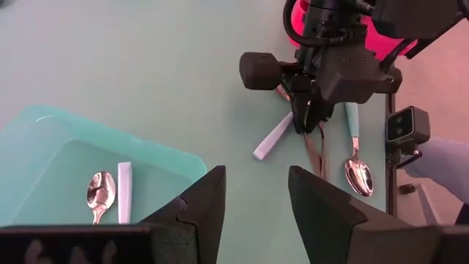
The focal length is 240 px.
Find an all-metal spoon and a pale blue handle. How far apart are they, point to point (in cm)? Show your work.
All-metal spoon: pixel (101, 186), depth ≈ 25.8 cm
Pale blue handle: pixel (355, 127), depth ≈ 33.9 cm
Gap across the image ≈ 32.6 cm
Depth gap = 33.9 − 25.8 = 8.1 cm
Total distance = √(gap across the image² + depth gap²) = √(32.6² + 8.1²) = 33.6 cm
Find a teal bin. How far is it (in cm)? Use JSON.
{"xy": [59, 147], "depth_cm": 27.2}
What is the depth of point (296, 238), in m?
0.280
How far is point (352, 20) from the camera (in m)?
0.223
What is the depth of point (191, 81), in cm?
33.5
